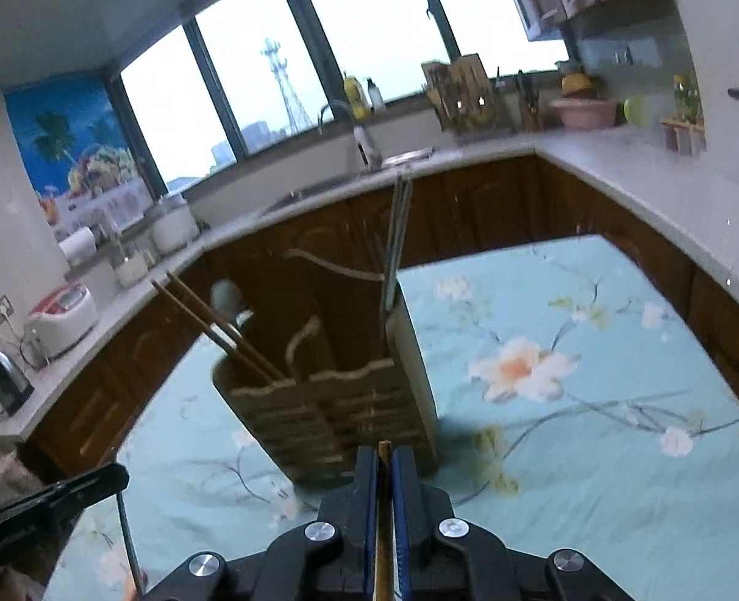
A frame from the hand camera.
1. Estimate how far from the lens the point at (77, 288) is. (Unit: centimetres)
111.4
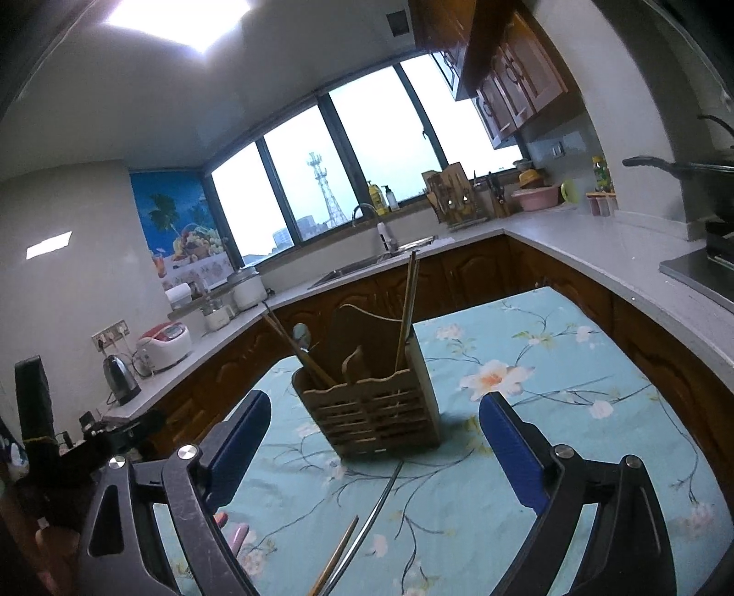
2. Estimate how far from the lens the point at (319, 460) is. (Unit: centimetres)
35.7
